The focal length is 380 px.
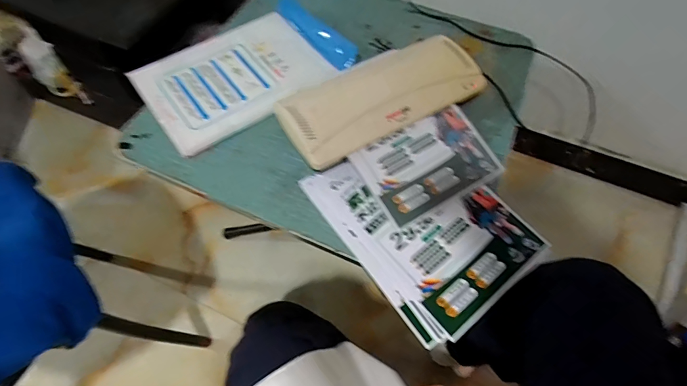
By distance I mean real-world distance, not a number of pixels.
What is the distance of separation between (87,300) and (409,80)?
0.578 metres

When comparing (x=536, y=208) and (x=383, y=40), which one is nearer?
(x=383, y=40)

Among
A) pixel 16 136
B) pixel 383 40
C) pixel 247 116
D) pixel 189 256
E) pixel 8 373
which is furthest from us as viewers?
pixel 16 136

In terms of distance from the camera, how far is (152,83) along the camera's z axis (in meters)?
0.681

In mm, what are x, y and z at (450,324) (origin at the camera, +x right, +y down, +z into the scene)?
(137, 168, 485)

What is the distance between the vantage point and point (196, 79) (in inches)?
27.42

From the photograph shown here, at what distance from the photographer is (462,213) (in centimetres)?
56.7

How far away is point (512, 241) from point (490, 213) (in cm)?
5.1

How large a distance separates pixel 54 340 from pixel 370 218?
0.432 metres

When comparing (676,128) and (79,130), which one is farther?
(79,130)

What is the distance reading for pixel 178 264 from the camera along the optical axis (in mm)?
982

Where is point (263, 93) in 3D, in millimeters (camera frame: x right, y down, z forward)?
(-143, -177, 678)

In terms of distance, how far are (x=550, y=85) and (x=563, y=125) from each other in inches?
7.47

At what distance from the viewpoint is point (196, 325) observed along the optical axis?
35.46 inches

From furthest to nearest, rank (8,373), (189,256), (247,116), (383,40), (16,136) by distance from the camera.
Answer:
(16,136) > (189,256) > (383,40) > (247,116) > (8,373)

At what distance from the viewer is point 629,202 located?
110.0cm

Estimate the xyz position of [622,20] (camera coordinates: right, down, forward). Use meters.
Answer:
(0.426, -0.264, 0.580)

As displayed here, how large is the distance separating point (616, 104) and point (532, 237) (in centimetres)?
53.4

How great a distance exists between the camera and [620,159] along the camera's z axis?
1060 mm

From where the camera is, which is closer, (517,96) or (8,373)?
(8,373)

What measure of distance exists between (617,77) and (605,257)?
1.925ft

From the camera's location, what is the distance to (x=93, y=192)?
1.057 m

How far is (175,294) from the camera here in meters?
0.941
